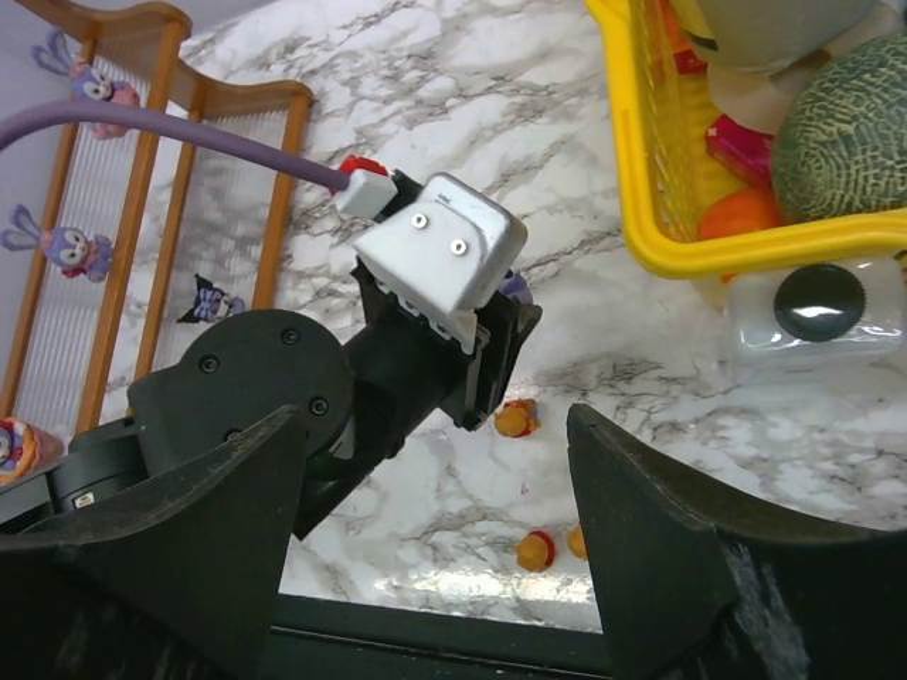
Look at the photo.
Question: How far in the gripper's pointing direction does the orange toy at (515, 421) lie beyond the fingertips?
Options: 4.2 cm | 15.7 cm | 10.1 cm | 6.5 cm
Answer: 15.7 cm

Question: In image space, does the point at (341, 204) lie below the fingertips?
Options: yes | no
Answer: no

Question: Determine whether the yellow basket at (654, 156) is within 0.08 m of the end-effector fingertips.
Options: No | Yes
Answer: No

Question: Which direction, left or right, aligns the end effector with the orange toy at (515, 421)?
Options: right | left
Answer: right

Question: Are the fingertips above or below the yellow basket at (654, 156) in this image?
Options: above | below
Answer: below

